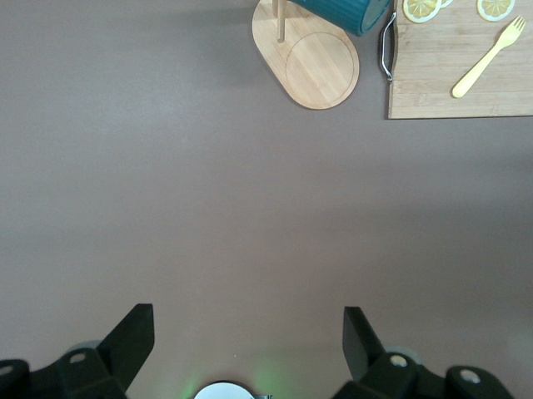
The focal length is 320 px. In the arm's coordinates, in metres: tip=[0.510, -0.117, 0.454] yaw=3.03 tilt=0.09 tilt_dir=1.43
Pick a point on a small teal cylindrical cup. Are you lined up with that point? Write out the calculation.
Small teal cylindrical cup: pixel (354, 16)
Where the gripper would land: (264, 192)
Gap right in the image ≈ 0.096 m
Gap up in the image ≈ 0.211 m
Image right, in the arm's axes = (cos(yaw), sin(yaw)) = (cos(3.03), sin(3.03)) = (-0.994, 0.111)
Image up, in the arm's axes = (-sin(yaw), cos(yaw)) = (-0.111, -0.994)
Move = gap right × image right + gap up × image up = 0.096 × (-0.994, 0.111) + 0.211 × (-0.111, -0.994) = (-0.119, -0.199) m
New position = tip + move = (0.510, -0.117) + (-0.119, -0.199) = (0.391, -0.316) m
Length of the move = √((-0.119)² + (-0.199)²) = 0.232 m
Lined up (within 0.02 m)? 0.232 ≥ 0.02, so no
